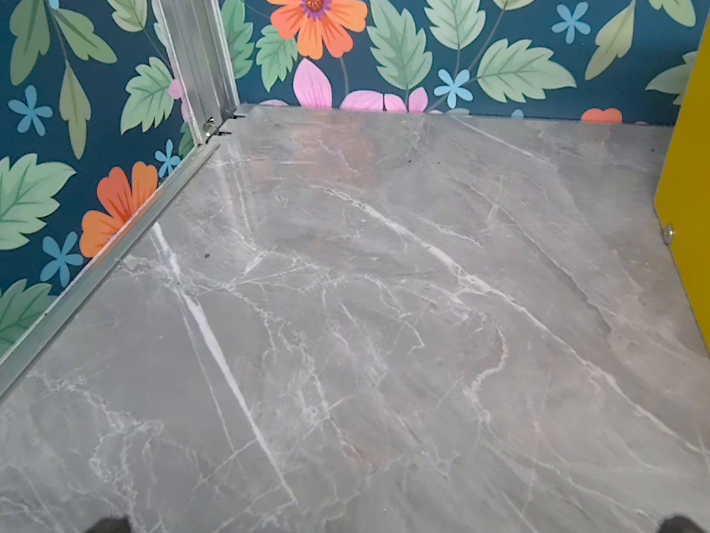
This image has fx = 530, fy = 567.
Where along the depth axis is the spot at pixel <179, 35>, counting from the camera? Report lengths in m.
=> The spot at pixel <179, 35> sits about 0.460 metres away.
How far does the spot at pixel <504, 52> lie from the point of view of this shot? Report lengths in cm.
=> 41.8 centimetres.
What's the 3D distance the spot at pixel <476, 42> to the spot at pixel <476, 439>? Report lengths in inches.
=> That's roughly 12.5 inches.
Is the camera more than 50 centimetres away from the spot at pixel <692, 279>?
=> no
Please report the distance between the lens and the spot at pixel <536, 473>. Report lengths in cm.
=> Looks like 20.1 centimetres.
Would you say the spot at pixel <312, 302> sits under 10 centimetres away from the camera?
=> no
